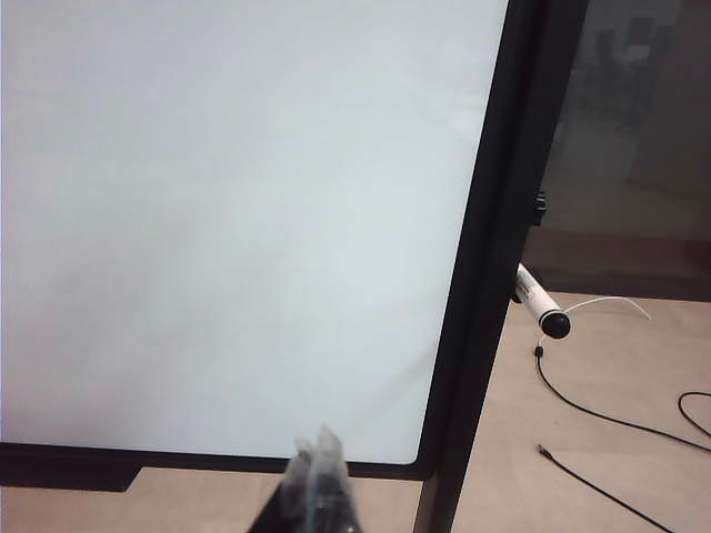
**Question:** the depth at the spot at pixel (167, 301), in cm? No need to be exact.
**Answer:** 33cm.

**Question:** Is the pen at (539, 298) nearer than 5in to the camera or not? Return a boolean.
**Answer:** False

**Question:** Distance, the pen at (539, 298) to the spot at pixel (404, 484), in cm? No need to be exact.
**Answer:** 102cm.

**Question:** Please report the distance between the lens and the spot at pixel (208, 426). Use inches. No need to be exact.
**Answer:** 15in.

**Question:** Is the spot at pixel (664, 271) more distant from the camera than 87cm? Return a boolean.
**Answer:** True

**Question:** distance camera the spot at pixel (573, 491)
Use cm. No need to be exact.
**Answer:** 121cm.

